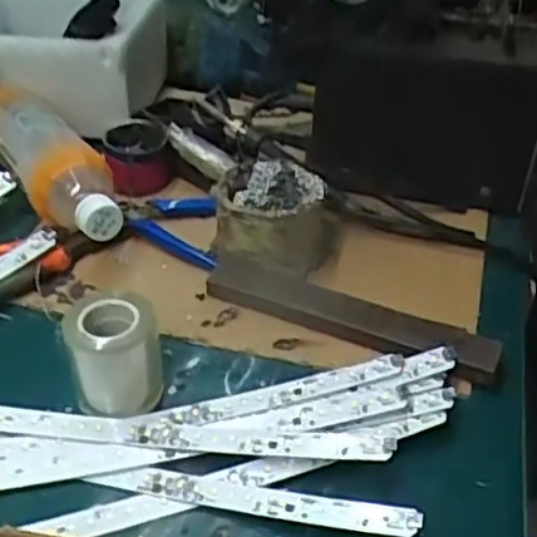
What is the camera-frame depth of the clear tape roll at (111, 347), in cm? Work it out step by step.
Edge pixels: (113, 292), (114, 417)
Real span across the view ≈ 7.6 cm
Apparent span = √((114 - 113)² + (417 - 292)²) = 125 px
Focal length ≈ 740 px
Depth = focal length × real span / apparent span = 740 × 7.6 / 125 = 45.0 cm
